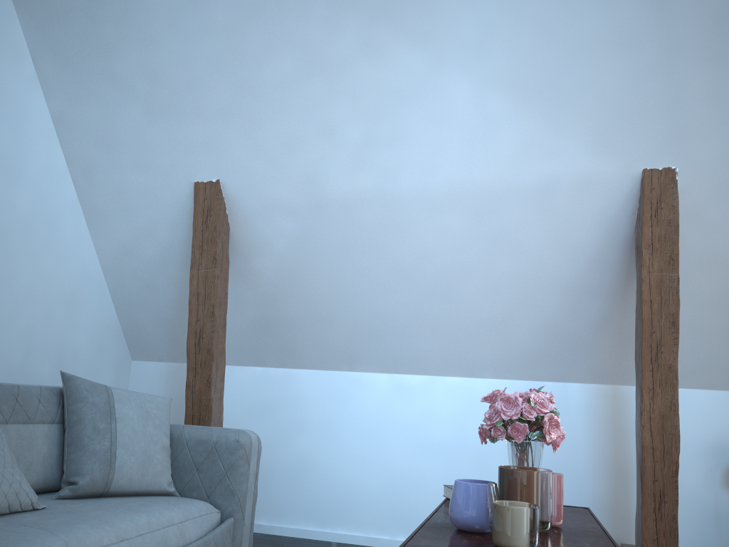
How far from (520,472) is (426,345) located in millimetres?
2087

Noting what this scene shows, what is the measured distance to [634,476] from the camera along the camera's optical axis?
327 centimetres

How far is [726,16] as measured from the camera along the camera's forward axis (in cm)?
249

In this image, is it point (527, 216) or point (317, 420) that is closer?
point (527, 216)

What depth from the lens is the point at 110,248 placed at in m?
3.71

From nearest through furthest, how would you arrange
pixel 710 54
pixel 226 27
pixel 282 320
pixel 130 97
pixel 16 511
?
pixel 16 511
pixel 710 54
pixel 226 27
pixel 130 97
pixel 282 320

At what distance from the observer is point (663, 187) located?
9.19 feet

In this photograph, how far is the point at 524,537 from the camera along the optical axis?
4.03 feet

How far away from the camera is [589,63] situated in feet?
8.78

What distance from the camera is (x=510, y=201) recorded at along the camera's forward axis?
120 inches

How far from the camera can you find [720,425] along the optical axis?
323cm

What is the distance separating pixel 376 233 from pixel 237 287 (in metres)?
0.92

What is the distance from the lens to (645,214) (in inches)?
111

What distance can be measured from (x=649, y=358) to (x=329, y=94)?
1.88 m

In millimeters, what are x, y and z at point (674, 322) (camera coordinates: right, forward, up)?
(1354, 2758, -213)

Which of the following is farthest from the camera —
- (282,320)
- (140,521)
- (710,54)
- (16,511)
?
(282,320)

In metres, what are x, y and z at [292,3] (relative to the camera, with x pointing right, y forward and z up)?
(-0.32, 2.83, 1.21)

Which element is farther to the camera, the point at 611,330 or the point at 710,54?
the point at 611,330

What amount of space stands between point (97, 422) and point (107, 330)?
148 cm

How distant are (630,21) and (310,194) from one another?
164 centimetres

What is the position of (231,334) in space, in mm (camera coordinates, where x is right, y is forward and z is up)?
(-802, 3815, -368)

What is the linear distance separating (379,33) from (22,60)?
1.83 m

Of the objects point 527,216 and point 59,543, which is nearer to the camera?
point 59,543
